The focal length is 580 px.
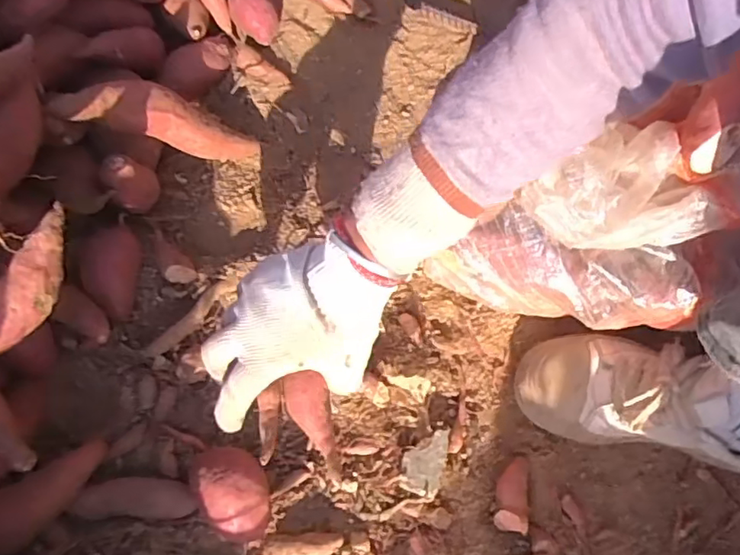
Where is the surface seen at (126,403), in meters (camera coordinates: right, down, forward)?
(-0.209, 0.108, 0.498)

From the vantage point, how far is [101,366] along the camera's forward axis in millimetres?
505

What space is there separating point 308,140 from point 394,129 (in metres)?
0.090

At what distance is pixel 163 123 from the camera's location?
20.05 inches

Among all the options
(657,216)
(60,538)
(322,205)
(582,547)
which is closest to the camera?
(657,216)

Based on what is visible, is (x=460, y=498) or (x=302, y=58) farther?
(x=302, y=58)

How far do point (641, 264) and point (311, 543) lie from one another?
1.106 ft

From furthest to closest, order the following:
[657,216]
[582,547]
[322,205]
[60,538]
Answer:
[322,205]
[582,547]
[60,538]
[657,216]

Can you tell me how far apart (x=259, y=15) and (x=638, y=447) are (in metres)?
0.556

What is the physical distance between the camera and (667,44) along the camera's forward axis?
0.861ft

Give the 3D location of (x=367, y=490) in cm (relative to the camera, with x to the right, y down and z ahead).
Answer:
(-0.2, 18.0, 49.2)

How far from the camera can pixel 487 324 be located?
554 millimetres

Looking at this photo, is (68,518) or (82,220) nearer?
(68,518)

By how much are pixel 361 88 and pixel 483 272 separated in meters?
0.254

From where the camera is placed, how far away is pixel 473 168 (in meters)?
0.312

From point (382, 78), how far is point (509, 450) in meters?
0.406

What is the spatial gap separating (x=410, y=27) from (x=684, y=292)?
41.4 cm

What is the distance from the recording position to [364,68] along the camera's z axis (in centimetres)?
63.4

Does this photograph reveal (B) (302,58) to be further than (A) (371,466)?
Yes

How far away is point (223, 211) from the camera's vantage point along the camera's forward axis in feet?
1.870

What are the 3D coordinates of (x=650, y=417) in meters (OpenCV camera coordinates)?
(0.221, 0.111, 0.459)

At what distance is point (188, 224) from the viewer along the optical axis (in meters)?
0.560

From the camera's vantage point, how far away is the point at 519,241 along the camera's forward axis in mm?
479
